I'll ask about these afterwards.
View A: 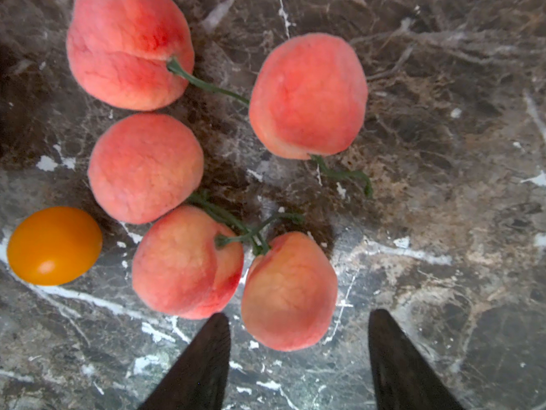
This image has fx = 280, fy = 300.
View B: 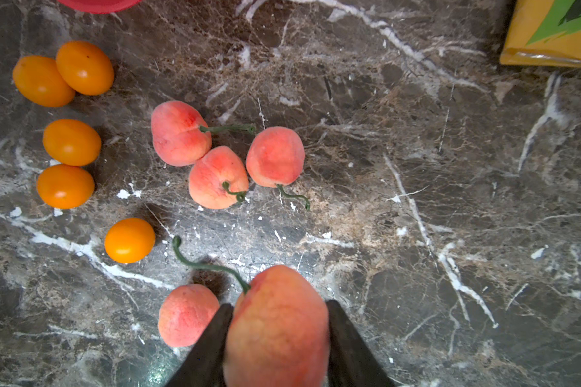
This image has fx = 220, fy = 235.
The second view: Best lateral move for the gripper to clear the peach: right.
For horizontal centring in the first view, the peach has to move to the right.
